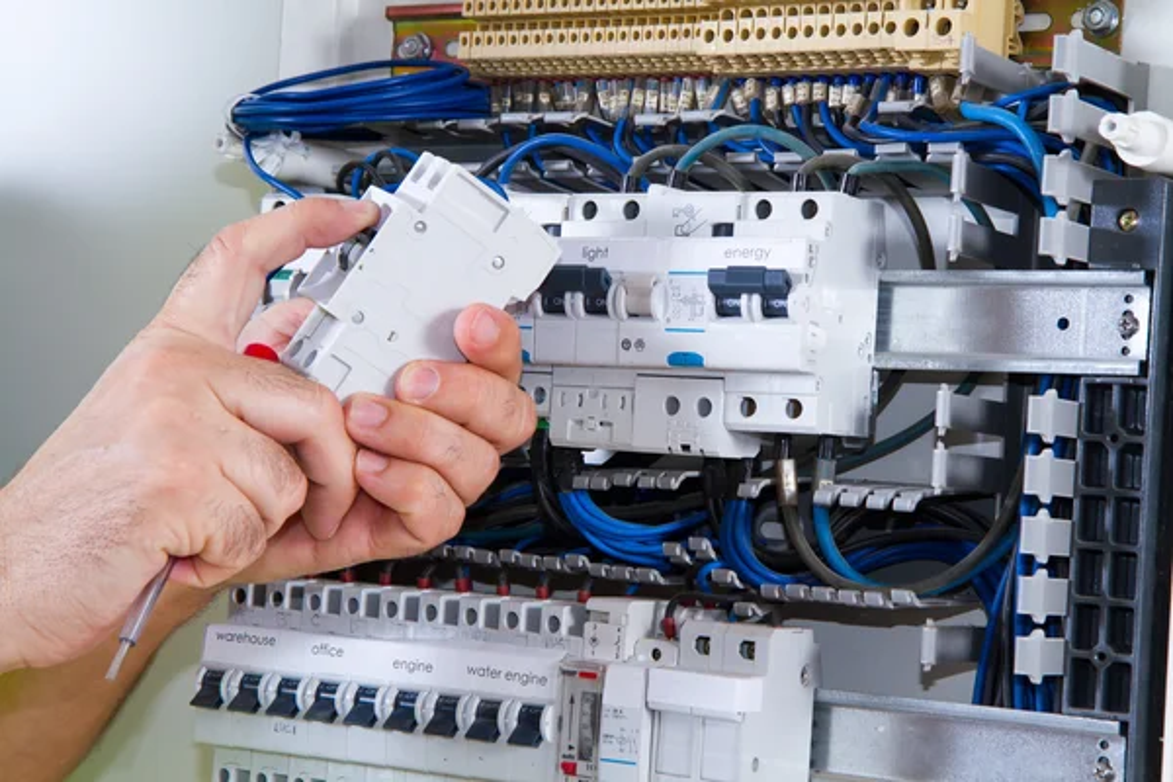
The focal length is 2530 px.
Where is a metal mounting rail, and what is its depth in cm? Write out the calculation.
Position in the image: (1013, 321)
Opposite edges: (878, 321), (1148, 323)
Size in the image = √((1148 - 878)² + (323 - 321)²) = 270 px
True size ≈ 9.0 cm
Depth = focal length × true size / size in the image = 2530 × 9.0 / 270 = 84.3 cm
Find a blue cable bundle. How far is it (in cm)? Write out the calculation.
Position in the image: (362, 98)
Opposite edges: (233, 112), (485, 88)
Size in the image = √((485 - 233)² + (112 - 88)²) = 253 px
True size ≈ 9.9 cm
Depth = focal length × true size / size in the image = 2530 × 9.9 / 253 = 99.0 cm
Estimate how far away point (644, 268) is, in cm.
85.9
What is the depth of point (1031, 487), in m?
0.83
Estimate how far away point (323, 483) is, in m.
0.77
